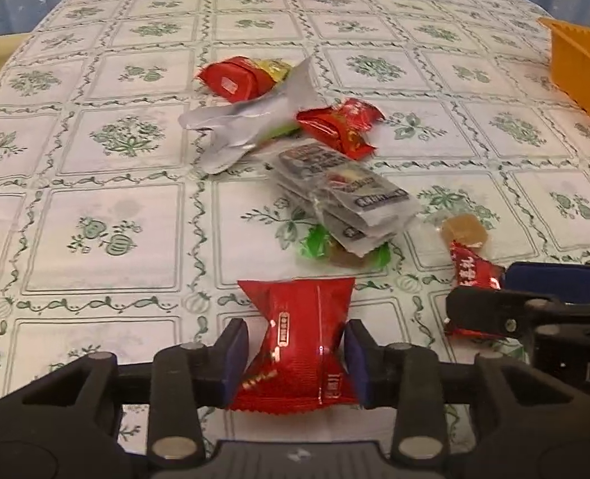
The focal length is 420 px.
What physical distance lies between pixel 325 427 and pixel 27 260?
0.17 m

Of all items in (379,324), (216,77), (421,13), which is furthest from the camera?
(421,13)

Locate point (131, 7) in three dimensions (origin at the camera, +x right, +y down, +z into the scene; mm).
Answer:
(-191, -268, 406)

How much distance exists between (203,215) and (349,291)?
0.315 ft

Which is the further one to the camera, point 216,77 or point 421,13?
point 421,13

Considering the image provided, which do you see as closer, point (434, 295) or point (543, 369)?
point (543, 369)

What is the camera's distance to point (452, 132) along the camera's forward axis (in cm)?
28.5

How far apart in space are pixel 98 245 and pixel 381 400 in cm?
16.3

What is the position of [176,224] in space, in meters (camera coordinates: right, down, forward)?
(-0.061, -0.007, 0.211)

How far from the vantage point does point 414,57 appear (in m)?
0.36

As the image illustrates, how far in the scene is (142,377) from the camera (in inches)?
3.59

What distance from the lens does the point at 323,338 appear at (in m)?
0.14

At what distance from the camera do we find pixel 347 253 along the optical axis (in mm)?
206

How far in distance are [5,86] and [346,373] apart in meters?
0.35

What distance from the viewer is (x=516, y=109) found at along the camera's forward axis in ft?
1.04

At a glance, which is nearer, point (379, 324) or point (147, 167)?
point (379, 324)

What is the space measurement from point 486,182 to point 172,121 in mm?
212

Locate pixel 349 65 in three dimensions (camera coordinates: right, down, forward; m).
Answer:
(0.047, -0.148, 0.335)

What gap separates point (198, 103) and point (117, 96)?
6.6 centimetres

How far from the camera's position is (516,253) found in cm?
21.6

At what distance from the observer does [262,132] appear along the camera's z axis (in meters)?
0.24

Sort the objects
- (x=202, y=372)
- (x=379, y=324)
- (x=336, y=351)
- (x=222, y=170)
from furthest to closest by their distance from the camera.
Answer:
(x=222, y=170), (x=379, y=324), (x=336, y=351), (x=202, y=372)

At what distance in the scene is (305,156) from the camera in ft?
0.69
